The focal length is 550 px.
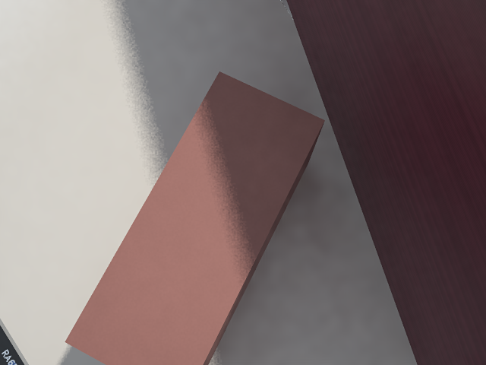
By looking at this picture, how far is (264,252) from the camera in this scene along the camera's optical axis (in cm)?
22.8

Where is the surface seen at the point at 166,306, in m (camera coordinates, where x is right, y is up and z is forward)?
(-0.024, -0.039, 0.174)

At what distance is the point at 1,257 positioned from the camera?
0.226 m

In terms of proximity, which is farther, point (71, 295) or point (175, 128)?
point (175, 128)

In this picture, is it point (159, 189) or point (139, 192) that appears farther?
point (139, 192)

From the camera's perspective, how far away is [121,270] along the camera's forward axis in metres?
0.177

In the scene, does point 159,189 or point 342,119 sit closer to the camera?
point 159,189

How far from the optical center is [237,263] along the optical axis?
0.177m

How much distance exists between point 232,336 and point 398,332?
2.61 inches

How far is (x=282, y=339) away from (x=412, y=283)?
5.7cm

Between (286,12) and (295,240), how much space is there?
10.9 cm

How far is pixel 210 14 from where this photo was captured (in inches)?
10.18

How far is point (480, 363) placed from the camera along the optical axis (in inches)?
6.19

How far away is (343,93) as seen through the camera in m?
0.213

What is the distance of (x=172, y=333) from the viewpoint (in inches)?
6.74

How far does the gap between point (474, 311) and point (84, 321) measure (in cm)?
11.6

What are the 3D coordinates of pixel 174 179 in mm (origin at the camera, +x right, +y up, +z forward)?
(-23, 1, 185)

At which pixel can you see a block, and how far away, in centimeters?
[200, 231], 18.0 centimeters
